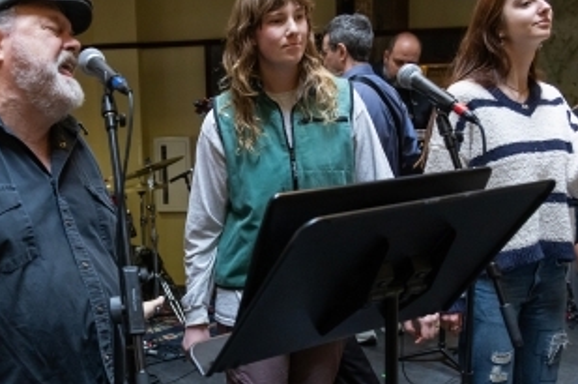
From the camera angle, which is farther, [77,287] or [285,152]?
[285,152]

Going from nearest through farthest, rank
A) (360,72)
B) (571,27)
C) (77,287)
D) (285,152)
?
1. (77,287)
2. (285,152)
3. (360,72)
4. (571,27)

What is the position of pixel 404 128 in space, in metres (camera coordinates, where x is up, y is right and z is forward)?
(0.26, 0.47, 3.47)

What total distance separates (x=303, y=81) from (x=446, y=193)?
0.93 meters

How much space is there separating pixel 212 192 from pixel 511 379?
3.38ft

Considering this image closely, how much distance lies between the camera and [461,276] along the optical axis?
5.10 feet

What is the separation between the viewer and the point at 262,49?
217cm

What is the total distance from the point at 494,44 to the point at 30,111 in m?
1.45

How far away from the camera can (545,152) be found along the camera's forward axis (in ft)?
7.82

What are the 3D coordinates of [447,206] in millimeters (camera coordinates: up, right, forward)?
(-25, 247, 1314)

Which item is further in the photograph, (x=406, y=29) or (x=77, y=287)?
(x=406, y=29)

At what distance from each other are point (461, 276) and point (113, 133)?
72cm

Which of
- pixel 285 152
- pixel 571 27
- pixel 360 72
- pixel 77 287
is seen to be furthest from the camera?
pixel 571 27

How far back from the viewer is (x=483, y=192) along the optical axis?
1.34 metres

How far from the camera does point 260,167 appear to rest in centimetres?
215

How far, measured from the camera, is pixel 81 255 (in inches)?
55.9

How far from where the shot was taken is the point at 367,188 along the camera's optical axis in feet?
4.12

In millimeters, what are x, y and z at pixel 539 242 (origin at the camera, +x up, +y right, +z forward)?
(-145, 690, 2354)

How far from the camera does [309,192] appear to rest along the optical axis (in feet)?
3.89

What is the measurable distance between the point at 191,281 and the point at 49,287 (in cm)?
92

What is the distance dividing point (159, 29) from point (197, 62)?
1.41 feet

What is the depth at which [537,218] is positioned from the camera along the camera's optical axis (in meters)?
2.37

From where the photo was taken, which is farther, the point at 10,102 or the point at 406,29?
the point at 406,29
